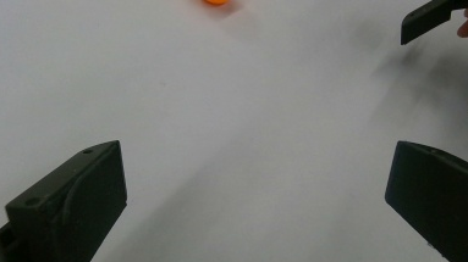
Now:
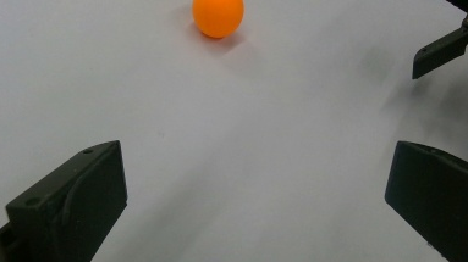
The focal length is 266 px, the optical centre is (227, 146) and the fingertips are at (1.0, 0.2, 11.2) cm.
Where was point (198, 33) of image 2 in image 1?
[200, 0]
